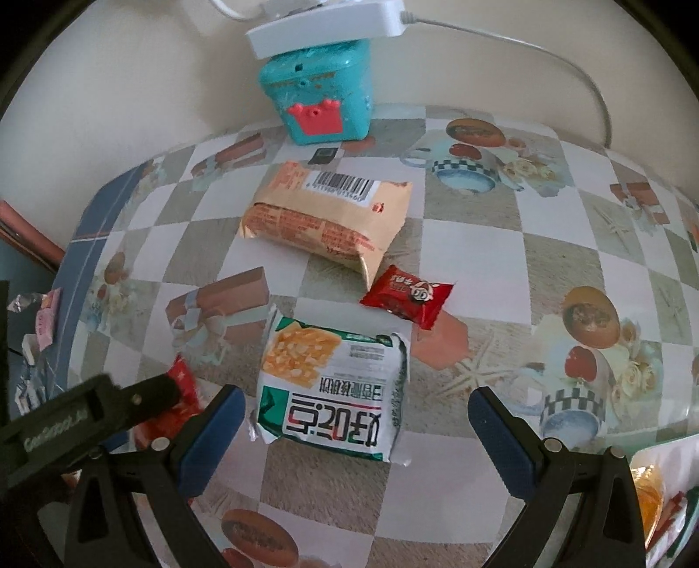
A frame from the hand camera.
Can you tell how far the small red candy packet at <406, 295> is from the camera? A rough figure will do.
I'd say 12 centimetres.
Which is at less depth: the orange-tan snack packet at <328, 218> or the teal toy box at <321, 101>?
The nearer one is the orange-tan snack packet.
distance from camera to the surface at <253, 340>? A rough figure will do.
15 centimetres, roughly.
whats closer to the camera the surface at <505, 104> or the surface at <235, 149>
The surface at <505, 104> is in front.
